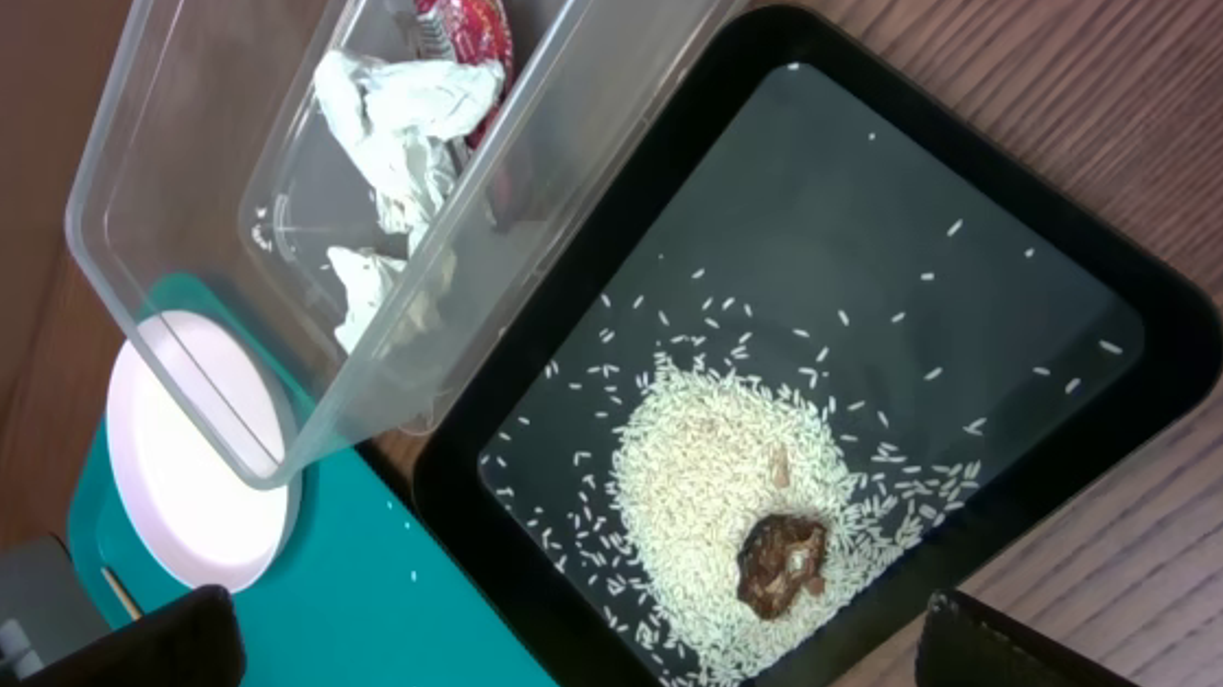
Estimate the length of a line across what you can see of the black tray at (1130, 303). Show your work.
Actual size ≈ 20.8 cm
Edge pixels: (555, 266), (974, 568)
Apparent size = √((974 - 555)² + (568 - 266)²) = 516 px
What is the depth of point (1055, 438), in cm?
24.9
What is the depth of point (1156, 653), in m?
0.243
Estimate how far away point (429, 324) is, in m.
0.293
